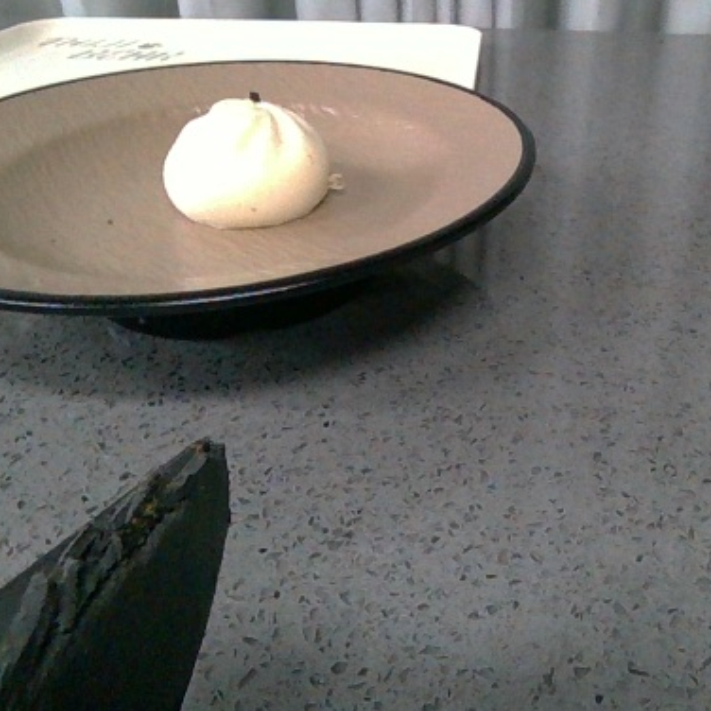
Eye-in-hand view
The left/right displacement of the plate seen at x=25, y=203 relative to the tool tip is 163 mm left.
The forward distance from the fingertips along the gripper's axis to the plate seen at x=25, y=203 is 173 mm.
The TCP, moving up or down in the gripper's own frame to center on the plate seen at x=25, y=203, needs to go 36 mm down.
